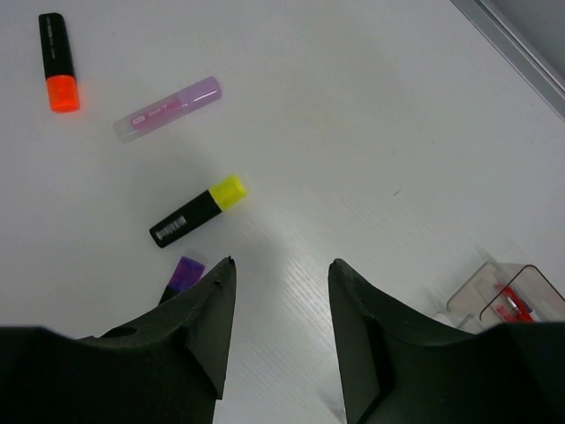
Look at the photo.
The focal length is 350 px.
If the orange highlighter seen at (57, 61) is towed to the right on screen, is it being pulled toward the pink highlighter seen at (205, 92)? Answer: Yes
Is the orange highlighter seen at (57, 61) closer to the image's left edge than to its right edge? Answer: Yes
